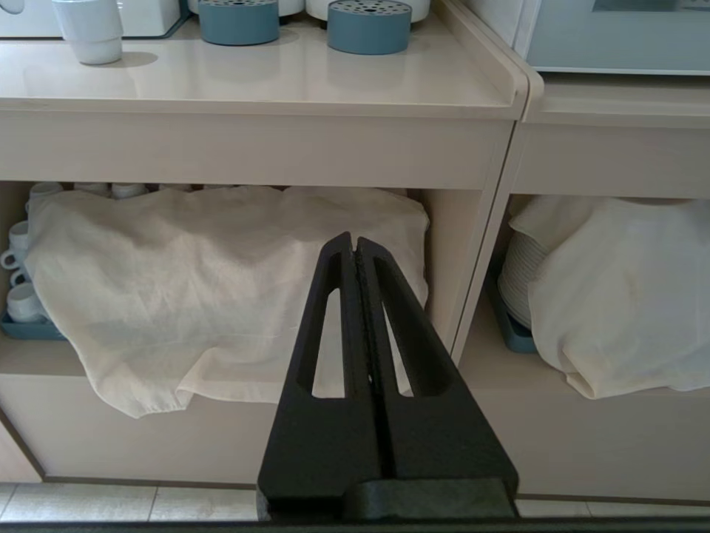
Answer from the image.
the depth at the spot at pixel (12, 232)? [mm] approx. 835mm
How far away from the viewer does the spot at pixel (118, 363) sit? [mm] approx. 819mm
Between the spot at pixel (212, 481) and the spot at pixel (540, 281), what's closest to the camera? the spot at pixel (540, 281)
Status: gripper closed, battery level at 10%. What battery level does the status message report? 10%
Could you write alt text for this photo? A black gripper points toward a beige cabinet whose open shelves hold dishes draped with cream cloths.
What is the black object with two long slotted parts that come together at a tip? It is a robot gripper with its two fingers closed together.
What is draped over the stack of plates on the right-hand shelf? A cream-coloured cloth
the depth at the cloth at (194, 295)? [mm] approx. 812mm
